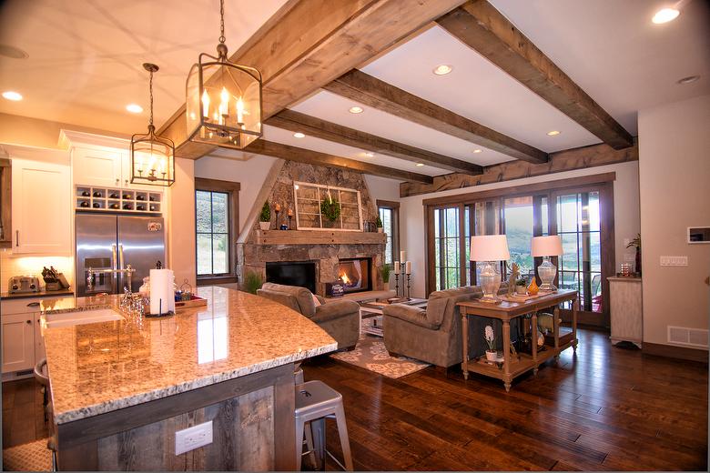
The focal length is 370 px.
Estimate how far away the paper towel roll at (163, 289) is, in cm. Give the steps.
Edges: (161, 268), (161, 314)
Actual span ≈ 27.6 cm
Span in pixels = 314 - 268 = 46 px
Distance = focal length × actual span / span in pixels = 370 × 27.6 / 46 = 222.0 cm
